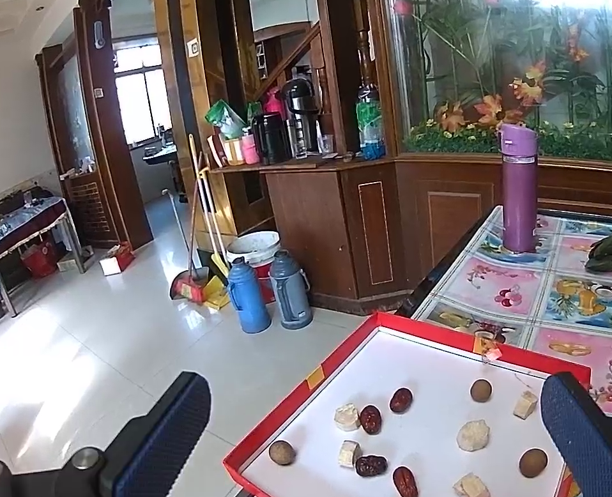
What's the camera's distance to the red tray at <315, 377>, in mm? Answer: Maybe 387 mm.
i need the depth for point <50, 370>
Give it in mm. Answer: It's about 1882 mm away.
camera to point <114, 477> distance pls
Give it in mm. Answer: I'd say 64 mm.
